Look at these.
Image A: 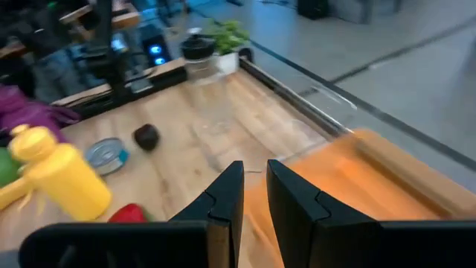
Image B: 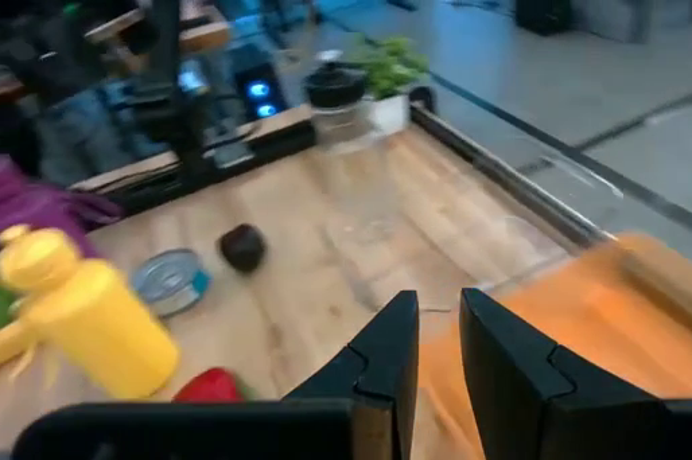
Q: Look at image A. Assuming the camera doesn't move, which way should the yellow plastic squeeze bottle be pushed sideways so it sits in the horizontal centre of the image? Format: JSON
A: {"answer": "right"}
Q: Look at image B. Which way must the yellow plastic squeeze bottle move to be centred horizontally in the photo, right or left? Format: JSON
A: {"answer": "right"}
